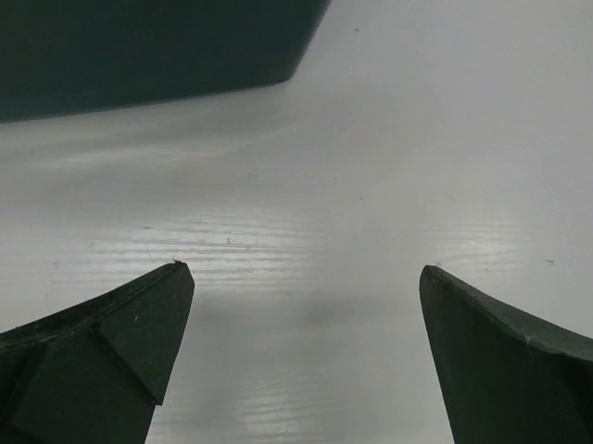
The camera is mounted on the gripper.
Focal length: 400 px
1. Along the viewing direction, how far away is the spot at pixel <320, 149>?
[A] 0.269 m
[B] 0.550 m
[C] 0.132 m
[D] 0.064 m
[A] 0.269 m
2. From where the camera sits, does the spot at pixel <449, 362> lie nearer than the spot at pixel <261, 188>?
[A] No
[B] Yes
[B] Yes
3. Tell me if the spot at pixel <51, 136> is beyond 0.4 m from the camera.
[A] No
[B] Yes
[A] No
4. Please tell me the depth of the spot at pixel <461, 39> as seen from the camera.
[A] 0.306 m
[B] 0.781 m
[C] 0.489 m
[A] 0.306 m
